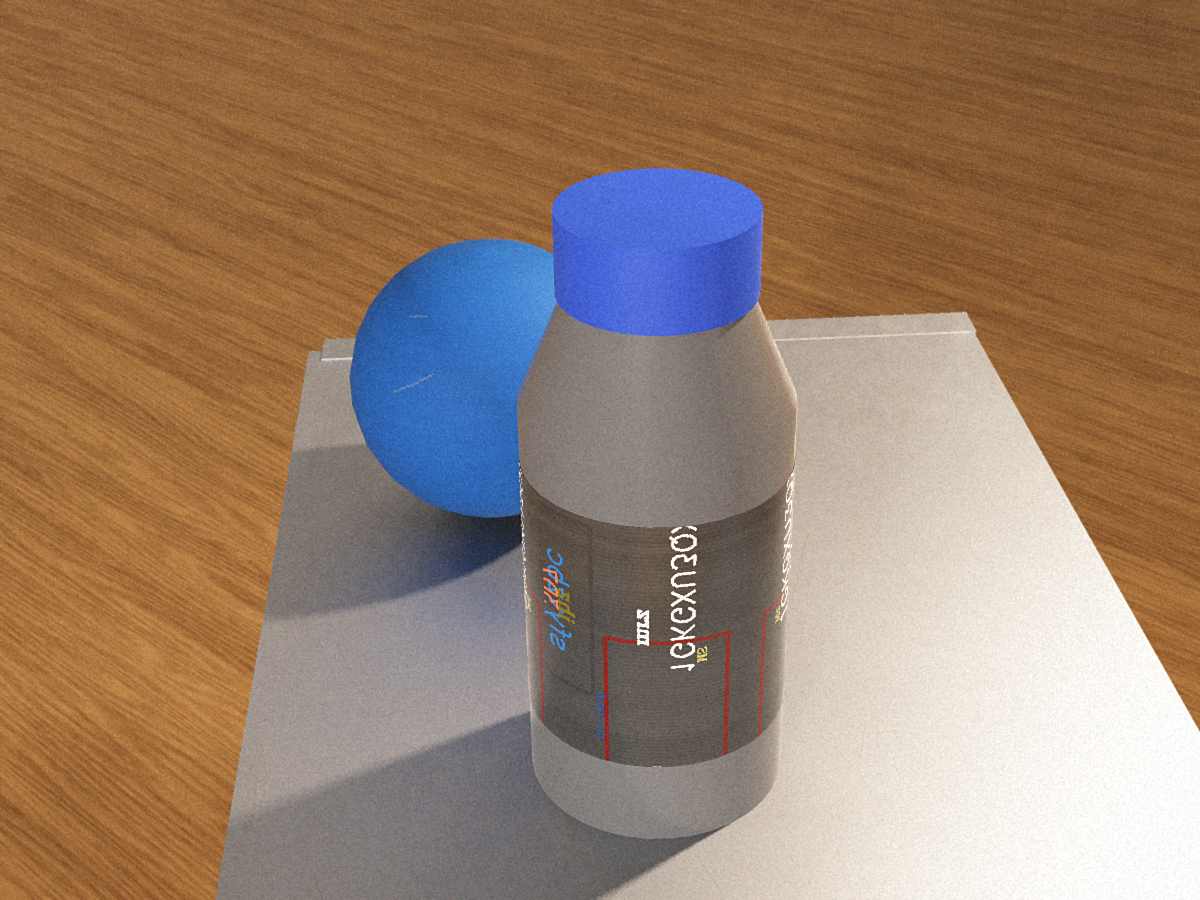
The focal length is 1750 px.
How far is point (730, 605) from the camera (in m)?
0.261
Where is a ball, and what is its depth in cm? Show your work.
Position in the image: (453, 371)
Edge pixels: (425, 501), (469, 240)
Size in the image = √((469 - 425)² + (501 - 240)²) = 265 px
True size ≈ 5.2 cm
Distance from the camera = focal length · true size / size in the image = 1750 · 5.2 / 265 = 34.3 cm
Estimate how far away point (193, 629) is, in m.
1.223
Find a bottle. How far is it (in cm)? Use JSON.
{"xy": [656, 509], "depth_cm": 25.0}
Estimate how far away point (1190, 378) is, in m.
1.522
